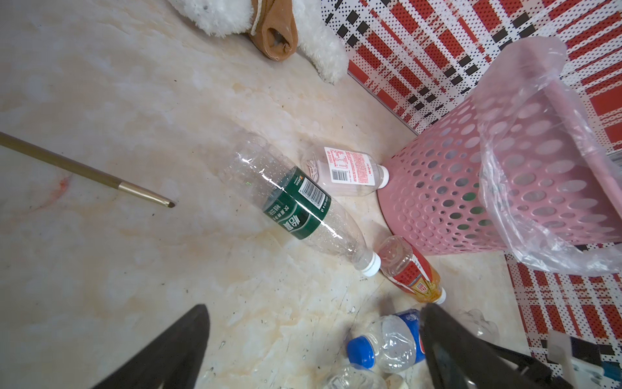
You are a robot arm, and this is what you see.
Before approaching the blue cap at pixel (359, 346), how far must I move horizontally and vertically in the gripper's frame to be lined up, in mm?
53 millimetres right, then 175 millimetres down
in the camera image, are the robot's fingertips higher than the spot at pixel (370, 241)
no
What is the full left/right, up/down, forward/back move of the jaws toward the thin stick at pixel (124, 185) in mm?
170 millimetres left, then 5 millimetres up, then 115 millimetres forward
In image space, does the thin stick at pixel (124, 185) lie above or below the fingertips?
above
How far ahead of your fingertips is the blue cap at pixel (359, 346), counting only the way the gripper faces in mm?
88 millimetres
